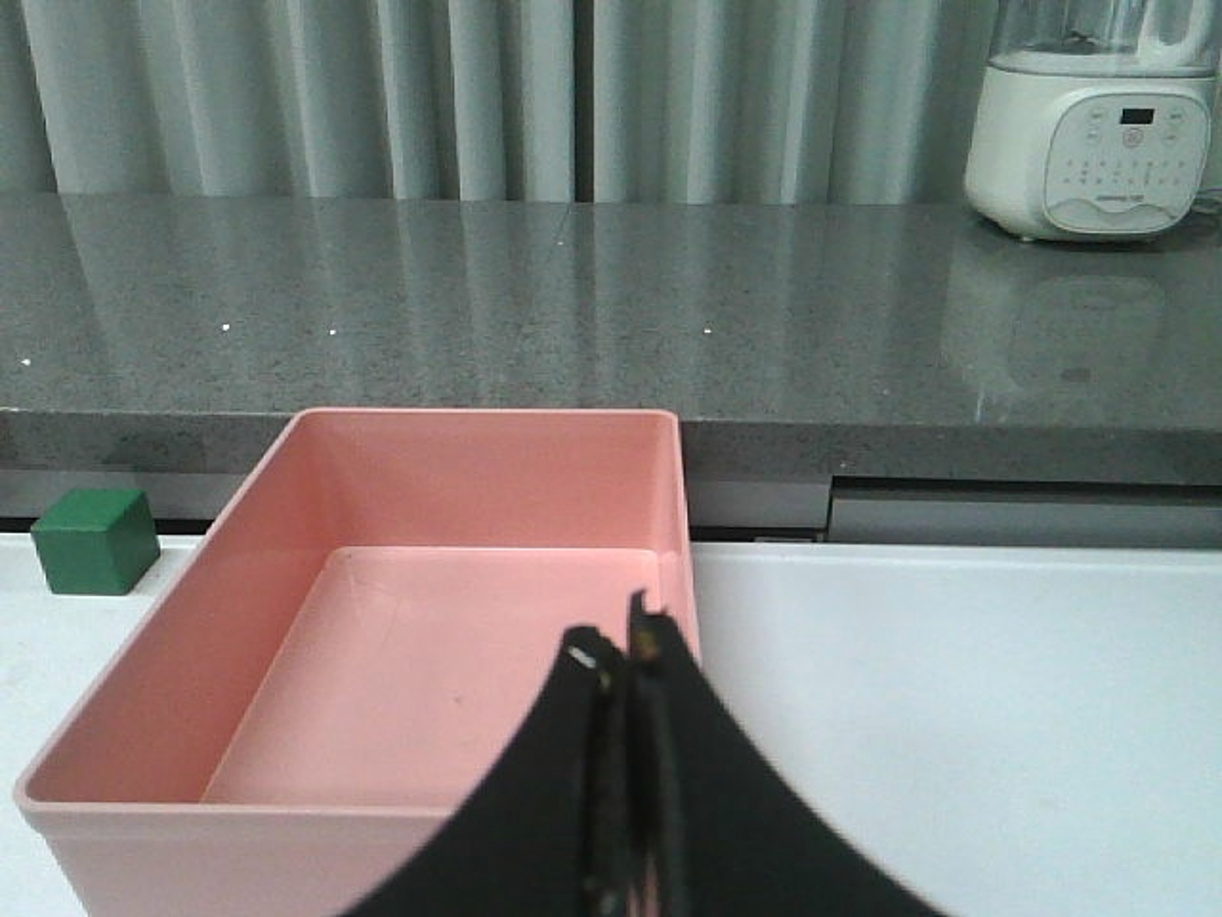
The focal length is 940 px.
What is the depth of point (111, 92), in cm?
116.1
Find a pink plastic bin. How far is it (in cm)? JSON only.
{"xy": [346, 654], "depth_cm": 53.4}
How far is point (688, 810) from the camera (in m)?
0.07
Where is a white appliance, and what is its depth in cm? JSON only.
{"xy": [1096, 96], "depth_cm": 87.4}
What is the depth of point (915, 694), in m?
0.51
